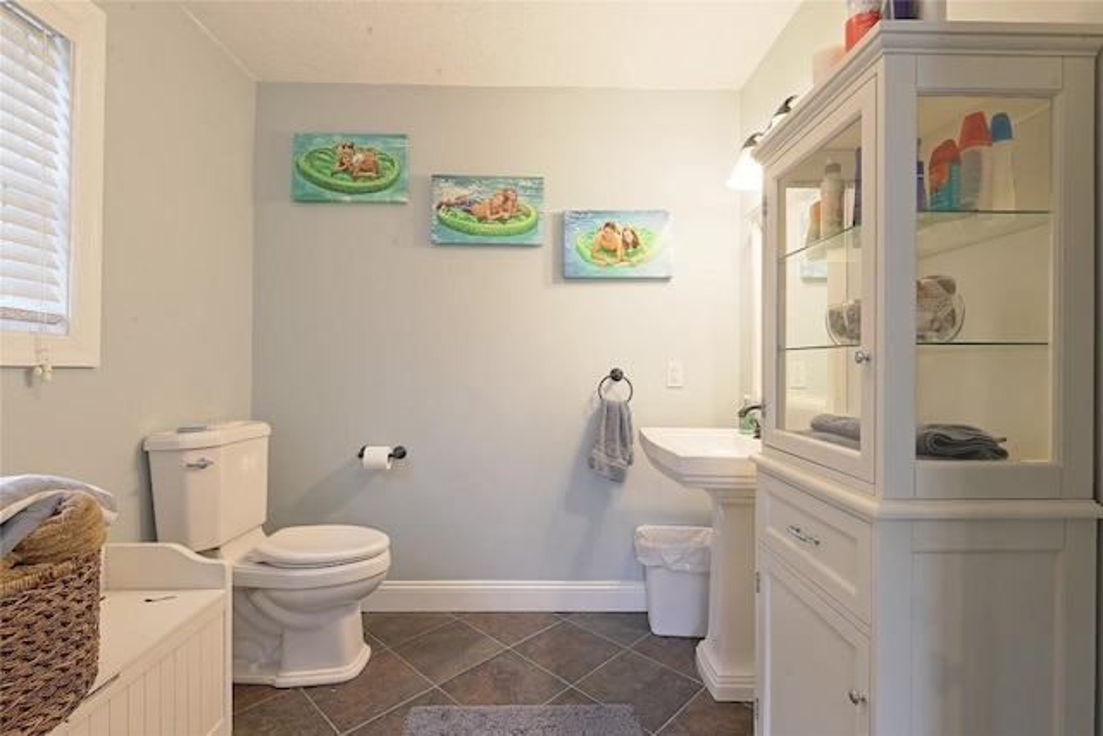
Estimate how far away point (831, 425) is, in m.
0.949
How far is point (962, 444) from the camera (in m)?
0.797
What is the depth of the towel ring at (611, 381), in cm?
211.2
